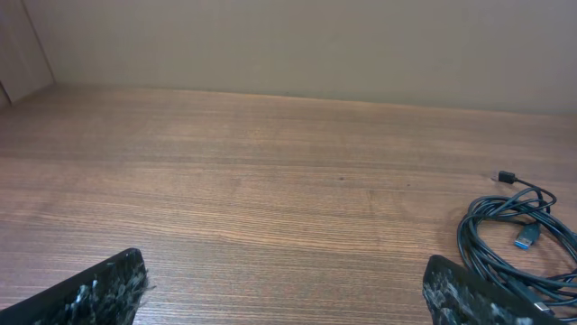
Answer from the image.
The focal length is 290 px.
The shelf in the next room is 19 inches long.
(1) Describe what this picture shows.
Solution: A coiled dark cable with a blue-tipped USB plug lies at the right of a mostly empty wooden surface, with two black gripper fingers in the foreground and a plain pale wall behind.
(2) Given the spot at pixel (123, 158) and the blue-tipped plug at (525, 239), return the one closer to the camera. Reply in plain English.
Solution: It looks like the blue-tipped plug at (525, 239) is nearer.
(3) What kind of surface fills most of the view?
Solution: A brown wood-grain surface
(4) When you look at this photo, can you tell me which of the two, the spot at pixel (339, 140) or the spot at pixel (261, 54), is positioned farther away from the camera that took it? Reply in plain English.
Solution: The spot at pixel (261, 54), it's more distant.
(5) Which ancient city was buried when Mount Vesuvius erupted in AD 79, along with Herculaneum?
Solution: Pompeii
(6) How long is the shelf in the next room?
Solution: The shelf in the next room is 19 inches long.
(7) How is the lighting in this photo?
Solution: Soft and rather dim
